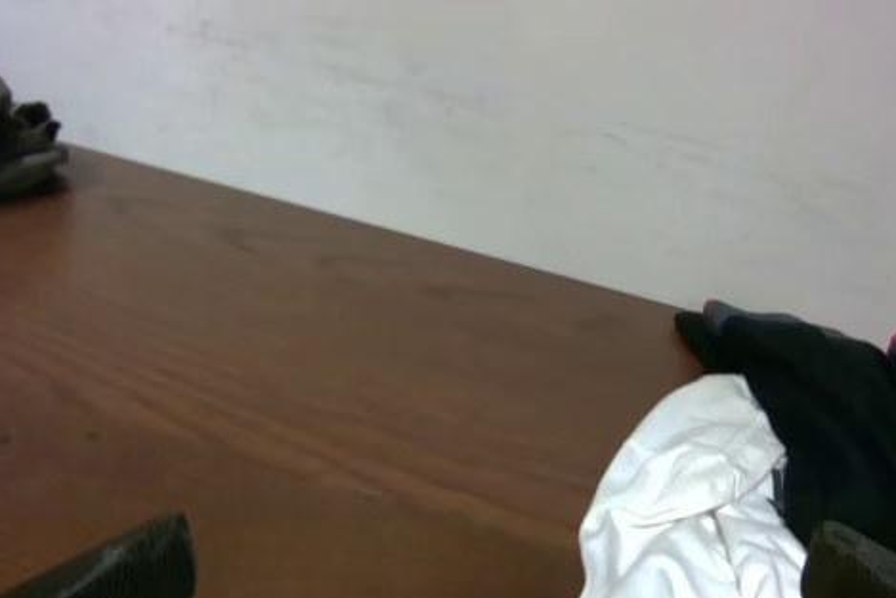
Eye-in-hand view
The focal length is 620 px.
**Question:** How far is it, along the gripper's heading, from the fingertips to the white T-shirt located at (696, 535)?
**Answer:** 17.2 centimeters

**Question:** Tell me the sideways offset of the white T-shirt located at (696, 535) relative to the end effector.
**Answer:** 9.9 centimeters right

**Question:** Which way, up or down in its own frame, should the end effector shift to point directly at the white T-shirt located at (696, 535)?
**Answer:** down

